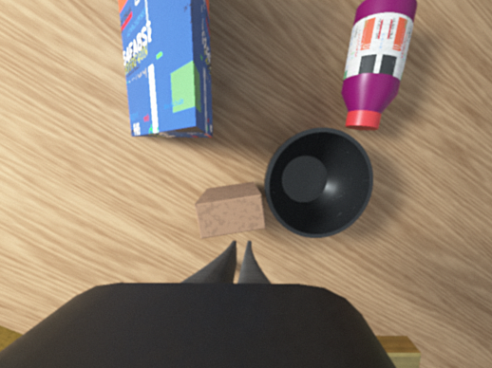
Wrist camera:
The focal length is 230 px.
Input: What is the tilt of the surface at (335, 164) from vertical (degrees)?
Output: 40 deg
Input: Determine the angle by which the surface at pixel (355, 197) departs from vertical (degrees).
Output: 9 deg
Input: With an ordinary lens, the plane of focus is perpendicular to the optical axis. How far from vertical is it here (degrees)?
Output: 82 deg
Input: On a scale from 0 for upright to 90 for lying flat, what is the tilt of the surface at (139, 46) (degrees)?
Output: 37 deg
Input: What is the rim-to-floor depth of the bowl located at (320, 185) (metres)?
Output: 0.047m
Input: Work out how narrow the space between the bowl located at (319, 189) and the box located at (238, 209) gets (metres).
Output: 0.006m
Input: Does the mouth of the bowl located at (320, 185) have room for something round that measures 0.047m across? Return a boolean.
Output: True
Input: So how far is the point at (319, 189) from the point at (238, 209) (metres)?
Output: 0.120m
